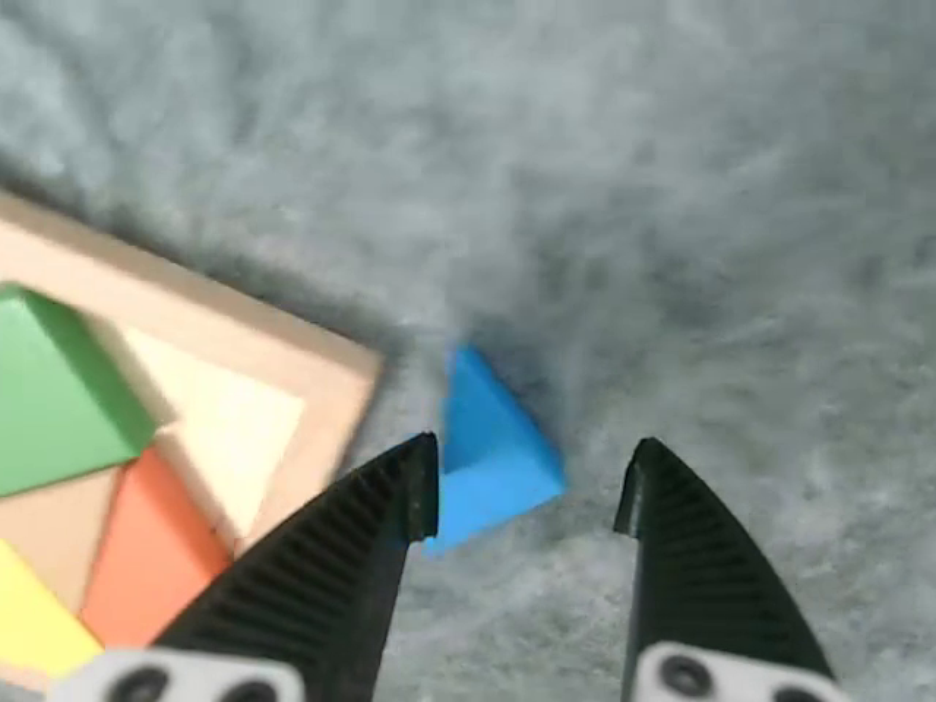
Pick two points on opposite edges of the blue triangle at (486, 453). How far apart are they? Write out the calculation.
True size ~ 2.3 cm
Endpoints: (443, 448), (562, 464)
Size in pixels = sqrt((562 - 443)**2 + (464 - 448)**2) = 120 px
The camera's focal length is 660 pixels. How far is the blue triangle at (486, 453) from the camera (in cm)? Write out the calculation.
Distance = focal length * true size / size in pixels = 660 * 2.3 / 120 = 12.6 cm
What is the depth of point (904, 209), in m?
0.10
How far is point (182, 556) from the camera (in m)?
0.14
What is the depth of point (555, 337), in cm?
11.8
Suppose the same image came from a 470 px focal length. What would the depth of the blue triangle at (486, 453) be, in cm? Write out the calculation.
Distance = focal length * true size / size in pixels = 470 * 2.3 / 120 = 9.0 cm
